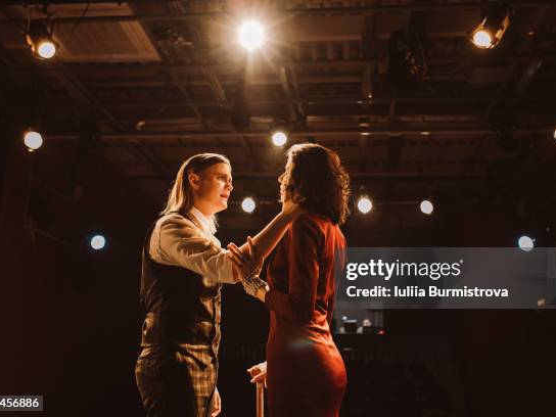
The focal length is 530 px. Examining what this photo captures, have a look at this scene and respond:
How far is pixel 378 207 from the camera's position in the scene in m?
10.6

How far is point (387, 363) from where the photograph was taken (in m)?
8.30

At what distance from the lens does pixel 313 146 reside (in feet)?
5.77

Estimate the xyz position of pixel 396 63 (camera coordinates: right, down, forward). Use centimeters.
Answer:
(100, -123, 447)

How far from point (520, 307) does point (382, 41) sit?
16.3 feet

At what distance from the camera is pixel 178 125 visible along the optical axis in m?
7.35

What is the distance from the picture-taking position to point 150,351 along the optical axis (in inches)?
63.9

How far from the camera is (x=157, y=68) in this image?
18.8 ft

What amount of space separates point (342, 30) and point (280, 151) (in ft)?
11.2

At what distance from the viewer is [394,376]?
721cm

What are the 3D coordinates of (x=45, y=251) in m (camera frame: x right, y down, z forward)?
(-3.04, 0.57, 6.89)

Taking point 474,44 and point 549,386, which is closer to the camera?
point 474,44

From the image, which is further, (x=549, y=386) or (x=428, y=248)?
(x=428, y=248)

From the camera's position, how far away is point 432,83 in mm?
6199

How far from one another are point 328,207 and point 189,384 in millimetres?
694

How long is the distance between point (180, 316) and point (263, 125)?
18.9 ft

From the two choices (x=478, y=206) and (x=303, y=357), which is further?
(x=478, y=206)

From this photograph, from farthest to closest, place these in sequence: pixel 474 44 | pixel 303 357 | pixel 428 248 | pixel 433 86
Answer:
pixel 428 248
pixel 433 86
pixel 474 44
pixel 303 357

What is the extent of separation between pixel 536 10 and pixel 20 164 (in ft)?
19.2

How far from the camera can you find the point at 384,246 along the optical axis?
10.7 m

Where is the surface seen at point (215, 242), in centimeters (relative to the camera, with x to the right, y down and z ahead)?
(-21, 12, 180)

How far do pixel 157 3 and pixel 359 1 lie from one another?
183cm

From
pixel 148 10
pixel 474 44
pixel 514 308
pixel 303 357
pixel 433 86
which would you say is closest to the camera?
pixel 303 357
